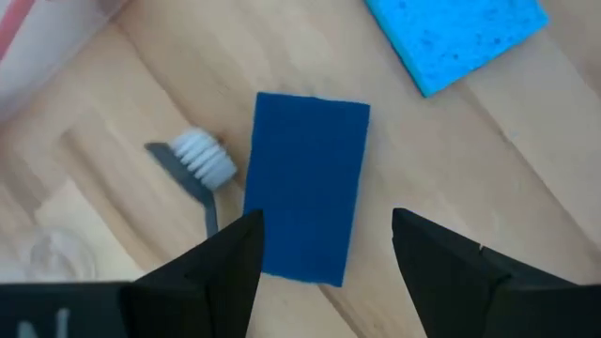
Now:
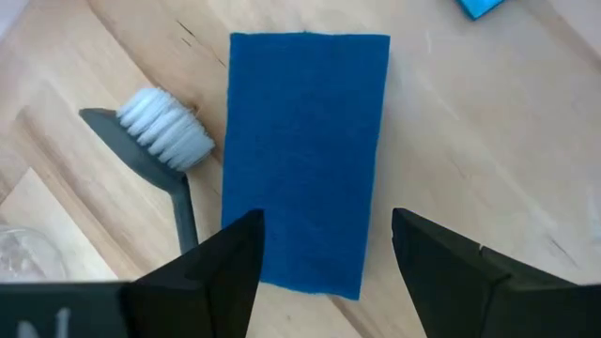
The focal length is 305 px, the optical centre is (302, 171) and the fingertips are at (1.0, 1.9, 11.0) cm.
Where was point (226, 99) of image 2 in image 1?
[251, 138]
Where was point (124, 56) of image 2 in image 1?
[166, 97]
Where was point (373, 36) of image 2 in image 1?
[359, 104]
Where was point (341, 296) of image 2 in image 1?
[328, 284]
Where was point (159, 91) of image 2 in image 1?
[204, 133]
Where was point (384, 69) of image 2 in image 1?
[365, 128]
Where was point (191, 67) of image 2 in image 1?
[221, 110]
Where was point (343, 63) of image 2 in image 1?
[338, 121]
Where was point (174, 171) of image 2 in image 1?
[208, 190]
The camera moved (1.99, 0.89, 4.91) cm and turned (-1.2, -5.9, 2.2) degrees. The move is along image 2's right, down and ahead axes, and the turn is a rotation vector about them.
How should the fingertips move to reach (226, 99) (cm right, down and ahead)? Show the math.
Same point in image 1: (251, 138)
Lens distortion: small
With the camera's turn undone = (251, 138) rotated by (1.2, 5.9, -2.2) degrees = (281, 133)
Disparity in x = 281 - 226 = 55 px
Pixels from centre = 281 - 302 = -21 px
Depth = (focal length * move right - pixels from centre * move ahead) / disparity = (305 * 1.99 - (-21) * 4.91) / 55 = (606.95 - (-103.11)) / 55 = 710.06 / 55 = 12.9 cm
Right of the camera = (x - centre x) * depth / focal length = (226 - 302) * 12.9 / 305 = -3.2 cm
Down from the camera = (y - centre y) * depth / focal length = (99 - 171) * 12.9 / 305 = -3.0 cm
Offset = (right, down, depth) - fingertips = (-3.2, -3.0, 12.9) - (1.0, 1.9, 11.0) = (-4.2, -4.9, 1.9) cm
Would the fingertips close on that exact spot? no
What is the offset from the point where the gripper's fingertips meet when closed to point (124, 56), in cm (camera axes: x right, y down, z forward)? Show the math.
Same point in image 1: (166, 97)
Lens distortion: small
With the camera's turn undone = (166, 97) rotated by (1.2, 5.9, -2.2) degrees = (199, 98)
Disparity in x = 199 - 124 = 75 px
Pixels from centre = 199 - 302 = -103 px
Depth = (focal length * move right - pixels from centre * move ahead) / disparity = (305 * 1.99 - (-103) * 4.91) / 75 = (606.95 - (-505.73)) / 75 = 1112.68 / 75 = 14.8 cm
Right of the camera ~ -8.8 cm
Down from the camera ~ -5.7 cm
Offset = (right, down, depth) - fingertips = (-8.8, -5.7, 14.8) - (1.0, 1.9, 11.0) = (-9.8, -7.6, 3.8) cm
Would the fingertips close on that exact spot? no
